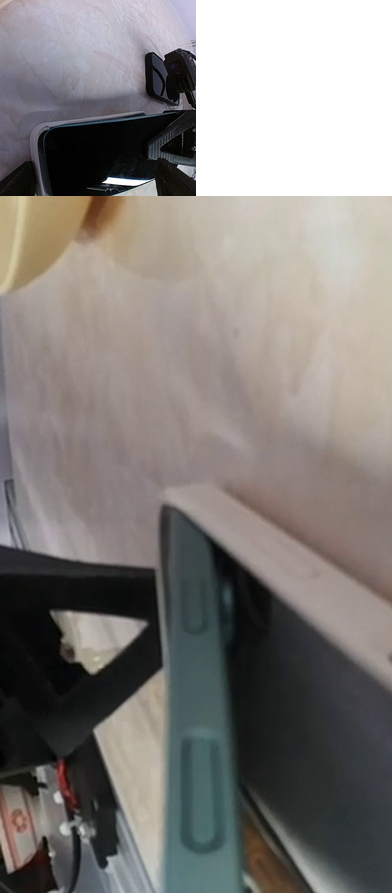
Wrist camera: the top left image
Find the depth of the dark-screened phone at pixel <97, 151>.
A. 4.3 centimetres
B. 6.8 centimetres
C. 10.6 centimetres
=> C
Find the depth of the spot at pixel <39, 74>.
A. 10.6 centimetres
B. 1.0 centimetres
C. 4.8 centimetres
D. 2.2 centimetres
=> A
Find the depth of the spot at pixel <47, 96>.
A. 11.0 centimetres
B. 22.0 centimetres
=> A
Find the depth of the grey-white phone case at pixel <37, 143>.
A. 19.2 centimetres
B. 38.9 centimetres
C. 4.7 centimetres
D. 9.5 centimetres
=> D
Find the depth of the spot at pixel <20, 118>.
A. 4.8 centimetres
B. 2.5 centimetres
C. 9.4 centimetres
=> C
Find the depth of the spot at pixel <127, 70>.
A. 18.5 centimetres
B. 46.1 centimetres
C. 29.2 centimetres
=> A
